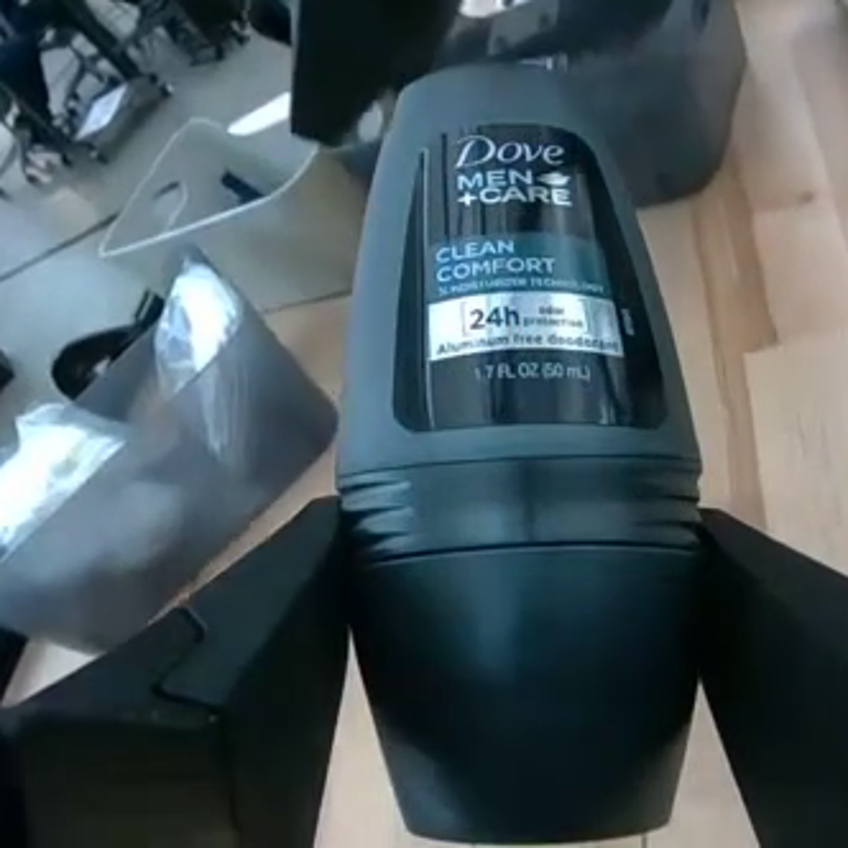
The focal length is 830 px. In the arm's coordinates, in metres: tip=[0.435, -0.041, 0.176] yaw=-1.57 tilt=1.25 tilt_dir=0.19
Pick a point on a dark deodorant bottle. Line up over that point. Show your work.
Dark deodorant bottle: pixel (517, 450)
Where the gripper would land: (517, 539)
Error right in the image ~ 0.010 m
Error up in the image ~ -0.007 m (measured in the arm's xy plane; from this camera angle, the point appears above the landing spot)
Image right, in the arm's axes = (cos(yaw), sin(yaw)) = (cos(-1.57), sin(-1.57)) = (0.001, -1.000)
Image up, in the arm's axes = (-sin(yaw), cos(yaw)) = (1.000, 0.001)
Move = error right * image right + error up * image up = 0.010 * (0.001, -1.000) + (-0.007) * (1.000, 0.001) = (-0.007, -0.010) m
Goal = tip + move = (0.435, -0.041) + (-0.007, -0.010) = (0.428, -0.051) m
Length of the move = sqrt((-0.007)**2 + (-0.010)**2) = 0.012 m
Lined up before moving (within 0.02 m)? 0.012 < 0.02, so yes
